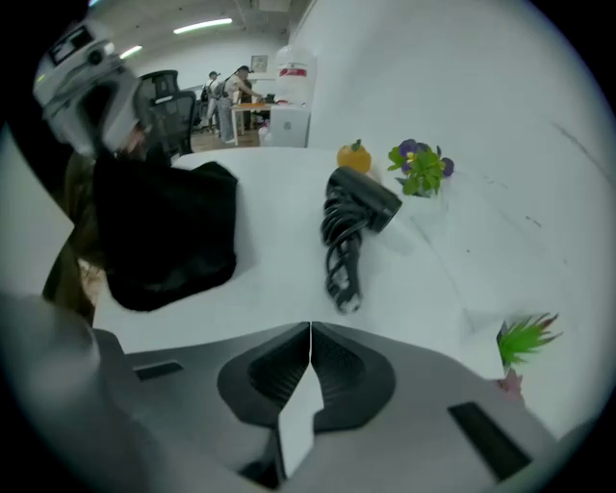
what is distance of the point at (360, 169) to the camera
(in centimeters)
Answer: 36.3 centimeters
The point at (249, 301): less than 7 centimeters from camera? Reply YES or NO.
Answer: NO
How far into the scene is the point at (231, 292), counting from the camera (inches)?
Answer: 6.1 inches
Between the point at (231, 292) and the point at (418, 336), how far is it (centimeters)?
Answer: 24.7 centimeters
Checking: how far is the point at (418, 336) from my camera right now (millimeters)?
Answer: 150 millimeters
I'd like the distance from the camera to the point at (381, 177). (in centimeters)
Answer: 36.2 centimeters
